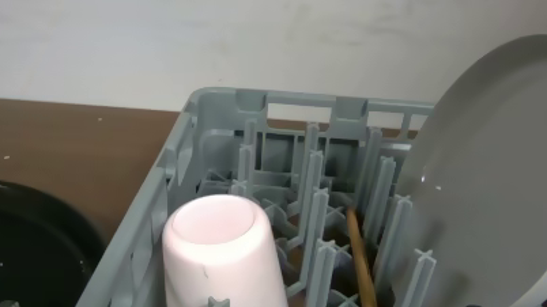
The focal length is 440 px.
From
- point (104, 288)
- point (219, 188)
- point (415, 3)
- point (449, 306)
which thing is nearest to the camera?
point (104, 288)

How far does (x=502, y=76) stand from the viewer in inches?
12.11

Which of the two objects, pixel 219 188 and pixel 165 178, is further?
pixel 219 188

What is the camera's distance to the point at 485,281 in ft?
0.85

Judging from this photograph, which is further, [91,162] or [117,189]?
[91,162]

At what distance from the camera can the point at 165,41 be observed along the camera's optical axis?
586mm

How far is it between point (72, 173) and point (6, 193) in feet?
0.27

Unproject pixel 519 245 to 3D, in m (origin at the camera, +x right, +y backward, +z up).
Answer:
(0.128, -0.242, -0.049)

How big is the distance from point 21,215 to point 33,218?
0.01 metres

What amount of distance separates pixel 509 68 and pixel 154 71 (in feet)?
1.46

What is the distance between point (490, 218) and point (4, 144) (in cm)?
51.1

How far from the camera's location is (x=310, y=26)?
0.57 metres

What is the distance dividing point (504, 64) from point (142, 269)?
0.869 feet

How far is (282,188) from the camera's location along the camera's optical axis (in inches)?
16.95

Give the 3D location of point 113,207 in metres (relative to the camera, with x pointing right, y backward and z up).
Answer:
(-0.156, -0.416, -0.052)

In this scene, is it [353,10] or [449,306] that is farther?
[353,10]

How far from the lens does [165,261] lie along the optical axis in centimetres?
22.3

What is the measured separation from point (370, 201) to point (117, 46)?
1.358 feet

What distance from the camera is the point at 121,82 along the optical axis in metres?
0.61

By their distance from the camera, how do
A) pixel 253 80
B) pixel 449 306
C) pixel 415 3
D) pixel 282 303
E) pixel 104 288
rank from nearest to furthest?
1. pixel 104 288
2. pixel 282 303
3. pixel 449 306
4. pixel 415 3
5. pixel 253 80

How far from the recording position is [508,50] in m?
0.30

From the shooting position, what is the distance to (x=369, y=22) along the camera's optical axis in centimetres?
57.1

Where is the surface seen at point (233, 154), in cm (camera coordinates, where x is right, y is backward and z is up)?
(-4.2, -44.7, -0.1)
